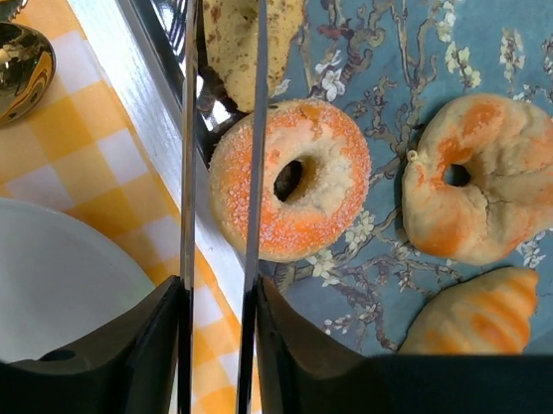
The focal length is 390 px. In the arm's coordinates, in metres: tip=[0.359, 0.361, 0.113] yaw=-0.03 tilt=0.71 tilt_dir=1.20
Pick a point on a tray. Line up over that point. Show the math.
Tray: pixel (383, 57)
Spot straight below the gripper: (184, 239)
Error right in the image ≈ 0.122 m
Error up in the image ≈ 0.108 m
Image right, in the arm's axes = (cos(yaw), sin(yaw)) = (cos(-0.03), sin(-0.03)) = (1.000, -0.030)
Image up, in the arm's axes = (-sin(yaw), cos(yaw)) = (0.030, 1.000)
Move = error right × image right + error up × image up = 0.122 × (1.000, -0.030) + 0.108 × (0.030, 1.000) = (0.125, 0.104) m
Goal = tip + move = (0.359, 0.361) + (0.125, 0.104) = (0.484, 0.465) m
Distance to move = √(0.125² + 0.104²) = 0.163 m
Lined up to begin with (within 0.02 m)? 0.163 ≥ 0.02, so no
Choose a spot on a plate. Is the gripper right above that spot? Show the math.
Plate: pixel (16, 285)
Spot straight below the gripper: (184, 239)
Error right in the image ≈ -0.092 m
Error up in the image ≈ -0.022 m
Image right, in the arm's axes = (cos(yaw), sin(yaw)) = (cos(-0.03), sin(-0.03)) = (1.000, -0.030)
Image up, in the arm's axes = (-sin(yaw), cos(yaw)) = (0.030, 1.000)
Move = error right × image right + error up × image up = -0.092 × (1.000, -0.030) + (-0.022) × (0.030, 1.000) = (-0.093, -0.019) m
Goal = tip + move = (0.359, 0.361) + (-0.093, -0.019) = (0.266, 0.342) m
Distance to move = √((-0.093)² + (-0.019)²) = 0.095 m
Lined up (within 0.02 m)? 0.095 ≥ 0.02, so no
